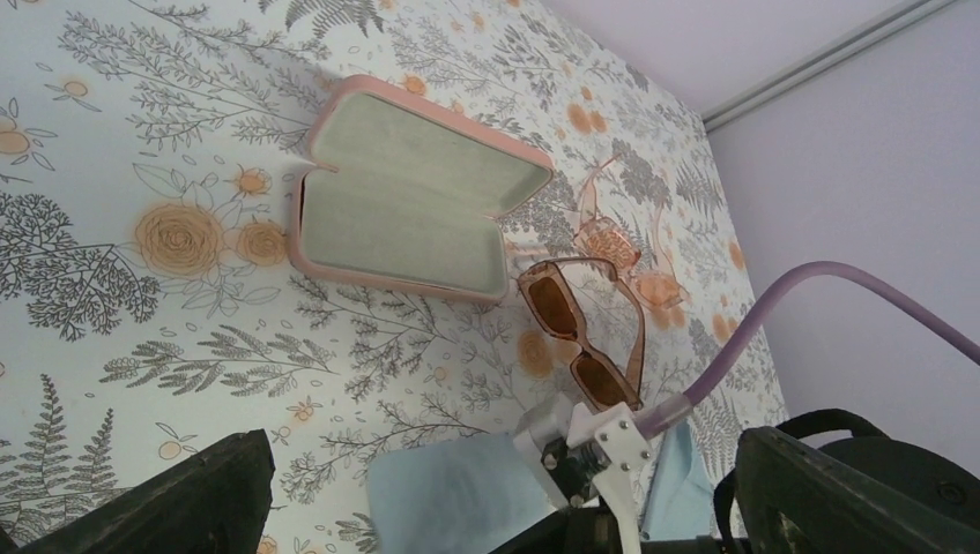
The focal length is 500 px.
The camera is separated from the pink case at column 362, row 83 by 0.266 metres.
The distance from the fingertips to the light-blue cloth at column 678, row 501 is 0.450 metres.
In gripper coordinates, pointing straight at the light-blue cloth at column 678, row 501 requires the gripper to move down.
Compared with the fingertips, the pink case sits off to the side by 0.074 metres left.
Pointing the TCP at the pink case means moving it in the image up.
